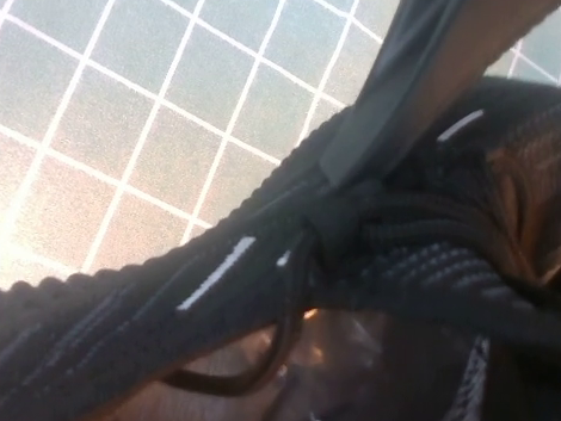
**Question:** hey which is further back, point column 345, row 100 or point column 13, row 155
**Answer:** point column 345, row 100

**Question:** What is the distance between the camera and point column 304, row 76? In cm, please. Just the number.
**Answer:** 41.6

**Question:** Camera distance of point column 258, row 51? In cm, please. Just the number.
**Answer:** 40.4

